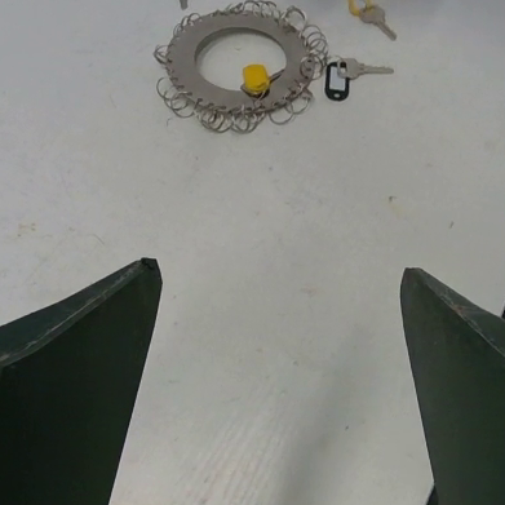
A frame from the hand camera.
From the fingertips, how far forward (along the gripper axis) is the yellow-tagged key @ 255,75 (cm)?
31.6cm ahead.
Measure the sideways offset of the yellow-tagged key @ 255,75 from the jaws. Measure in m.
0.036m left.
